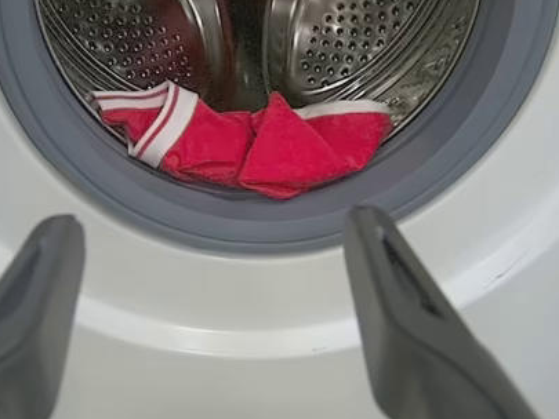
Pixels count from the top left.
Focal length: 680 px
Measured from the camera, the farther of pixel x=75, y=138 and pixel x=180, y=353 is pixel x=180, y=353.
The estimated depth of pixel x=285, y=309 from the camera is 491 millimetres.
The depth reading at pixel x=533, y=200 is 459 millimetres.
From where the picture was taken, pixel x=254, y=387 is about 507 millimetres away.
